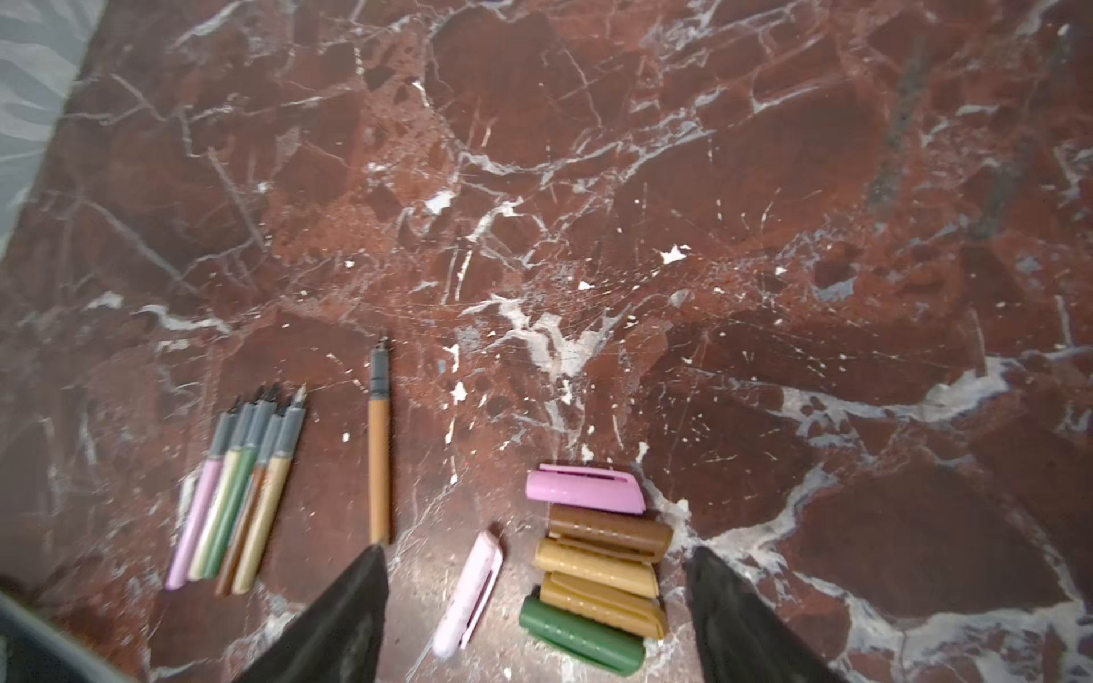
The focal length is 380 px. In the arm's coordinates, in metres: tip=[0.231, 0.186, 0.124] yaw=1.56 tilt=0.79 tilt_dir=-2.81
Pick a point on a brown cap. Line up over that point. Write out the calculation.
Brown cap: pixel (624, 537)
Going straight down, the gripper lands at: (596, 510)
Offset right in the picture: about 0.012 m
Offset up in the picture: about -0.010 m
Picture right, in the arm's axes = (cos(yaw), sin(yaw)) = (cos(1.56), sin(1.56)) = (0.011, 1.000)
Picture up, in the arm's axes = (-sin(yaw), cos(yaw)) = (-1.000, 0.011)
Move = offset right * picture right + offset up * picture up = 0.012 * (0.011, 1.000) + (-0.010) * (-1.000, 0.011) = (0.010, 0.012) m
New position = tip + move = (0.231, 0.186) + (0.010, 0.012) = (0.241, 0.198) m
Length of the move = sqrt(0.010^2 + 0.012^2) = 0.016 m
Already lined up (within 0.02 m)? 0.016 < 0.02, so yes
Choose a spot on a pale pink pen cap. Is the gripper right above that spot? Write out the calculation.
Pale pink pen cap: pixel (586, 487)
Going straight down, the gripper lands at: (596, 510)
Offset right in the picture: about -0.005 m
Offset up in the picture: about 0.010 m
Picture right, in the arm's axes = (cos(yaw), sin(yaw)) = (cos(1.56), sin(1.56)) = (0.011, 1.000)
Picture up, in the arm's axes = (-sin(yaw), cos(yaw)) = (-1.000, 0.011)
Move = offset right * picture right + offset up * picture up = -0.005 * (0.011, 1.000) + 0.010 * (-1.000, 0.011) = (-0.010, -0.005) m
New position = tip + move = (0.231, 0.186) + (-0.010, -0.005) = (0.221, 0.181) m
Length of the move = sqrt((-0.010)^2 + (-0.005)^2) = 0.011 m
Lined up (within 0.02 m)? 0.011 < 0.02, so yes
